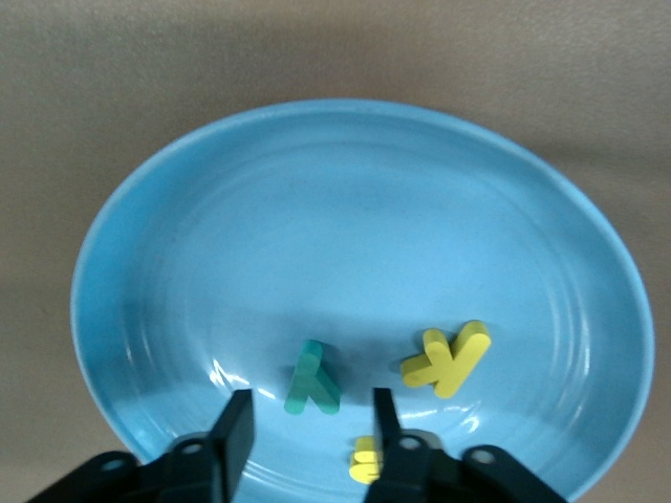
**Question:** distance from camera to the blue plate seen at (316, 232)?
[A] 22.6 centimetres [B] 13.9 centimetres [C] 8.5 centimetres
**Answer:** B

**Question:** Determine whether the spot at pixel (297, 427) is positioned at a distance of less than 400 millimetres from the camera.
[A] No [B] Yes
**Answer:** B

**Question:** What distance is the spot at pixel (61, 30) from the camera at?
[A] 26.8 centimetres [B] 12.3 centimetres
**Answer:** B

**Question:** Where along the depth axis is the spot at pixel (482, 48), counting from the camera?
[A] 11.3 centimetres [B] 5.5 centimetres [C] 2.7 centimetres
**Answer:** A

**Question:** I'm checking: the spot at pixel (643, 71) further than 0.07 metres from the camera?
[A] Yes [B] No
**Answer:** A

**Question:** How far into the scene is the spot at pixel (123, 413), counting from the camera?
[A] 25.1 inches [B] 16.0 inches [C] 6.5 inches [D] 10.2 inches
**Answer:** C

